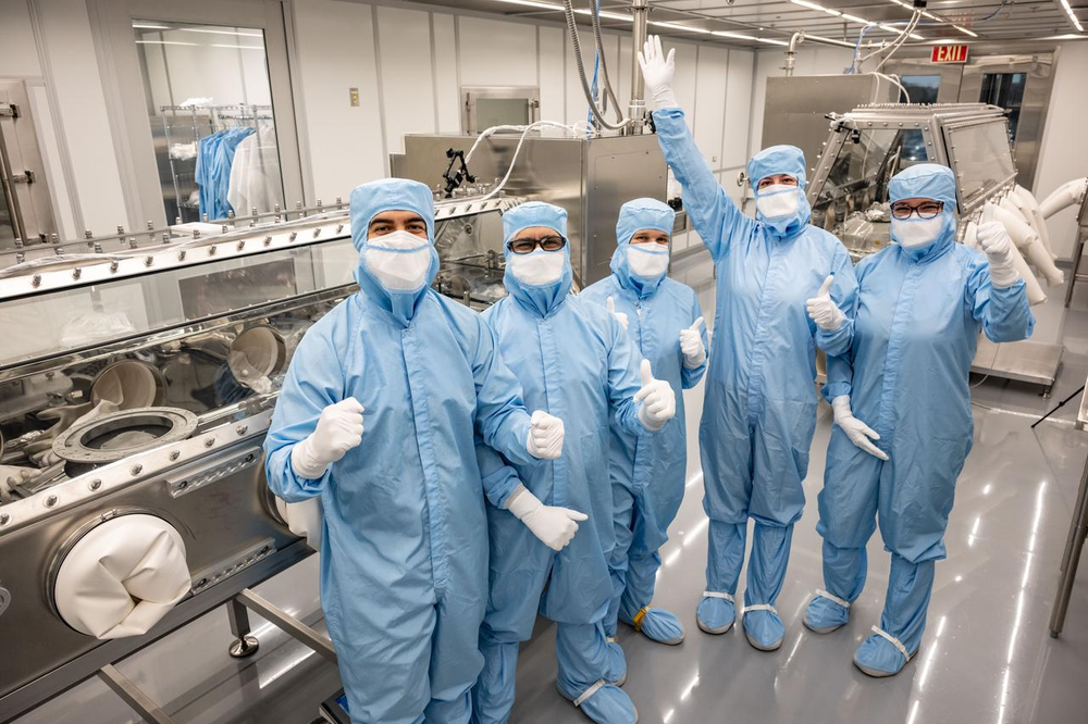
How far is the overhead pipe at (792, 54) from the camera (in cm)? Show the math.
Endpoints: (799, 31), (785, 75)
True size: about 30.8 cm
Size in the image = sqrt((799 - 785)^2 + (75 - 31)^2) = 46 px
Focal length: about 680 px
Depth = focal length * true size / size in the image = 680 * 30.8 / 46 = 455.3 cm
